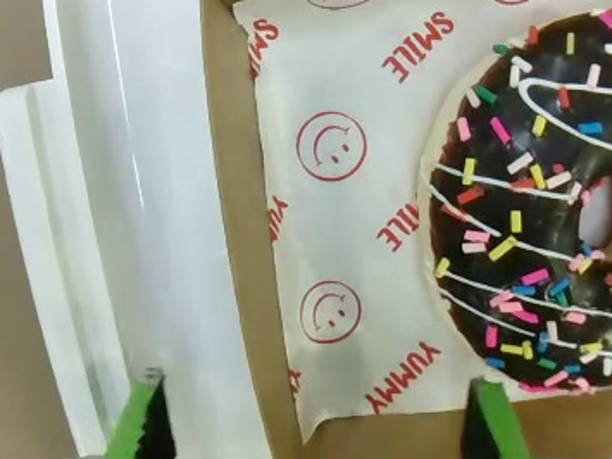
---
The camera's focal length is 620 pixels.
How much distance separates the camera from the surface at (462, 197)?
12.9 centimetres

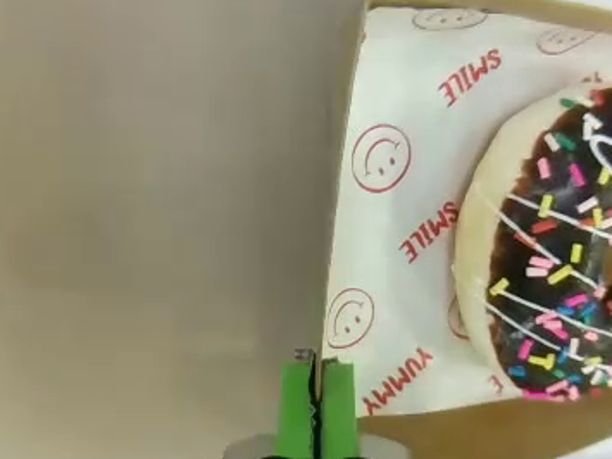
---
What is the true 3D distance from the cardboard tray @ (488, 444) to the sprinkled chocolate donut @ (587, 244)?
7.5 centimetres

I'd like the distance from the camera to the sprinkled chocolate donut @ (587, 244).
15.8 centimetres

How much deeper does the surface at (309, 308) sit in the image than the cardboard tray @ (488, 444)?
7.1 centimetres

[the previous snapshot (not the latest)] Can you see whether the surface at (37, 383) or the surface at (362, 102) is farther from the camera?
The surface at (37, 383)

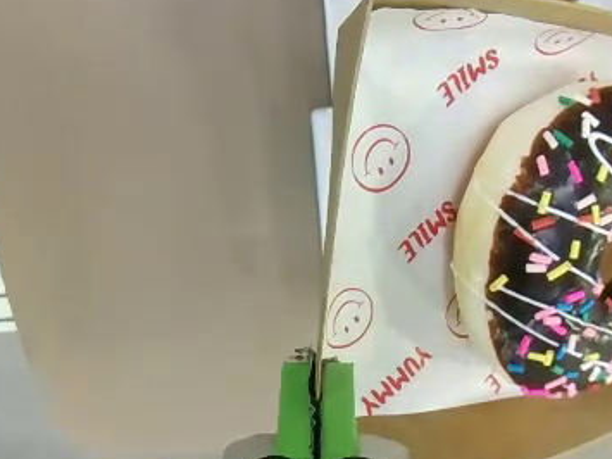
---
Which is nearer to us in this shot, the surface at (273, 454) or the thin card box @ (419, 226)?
The surface at (273, 454)

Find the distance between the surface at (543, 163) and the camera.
15.3 centimetres

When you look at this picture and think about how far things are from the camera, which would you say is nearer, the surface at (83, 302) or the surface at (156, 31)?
The surface at (156, 31)

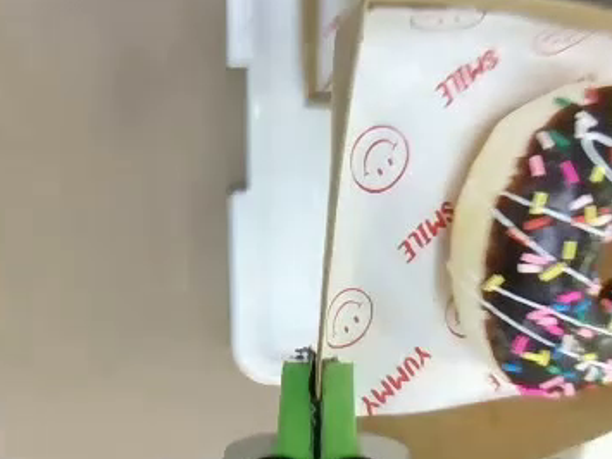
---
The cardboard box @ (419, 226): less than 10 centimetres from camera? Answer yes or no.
No

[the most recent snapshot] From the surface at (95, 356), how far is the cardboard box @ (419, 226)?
44.1 centimetres

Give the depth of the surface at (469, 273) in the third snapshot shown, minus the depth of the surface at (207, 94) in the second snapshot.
-6.5 centimetres

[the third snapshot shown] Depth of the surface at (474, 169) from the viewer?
16.9 centimetres

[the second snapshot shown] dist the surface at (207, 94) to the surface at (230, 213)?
4.8 centimetres

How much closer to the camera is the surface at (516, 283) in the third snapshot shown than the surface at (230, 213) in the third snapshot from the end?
8.8 centimetres

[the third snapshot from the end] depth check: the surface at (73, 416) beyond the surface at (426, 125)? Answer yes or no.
Yes

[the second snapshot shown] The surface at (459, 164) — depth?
17.1 centimetres

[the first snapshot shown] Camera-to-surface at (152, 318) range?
16.4 centimetres

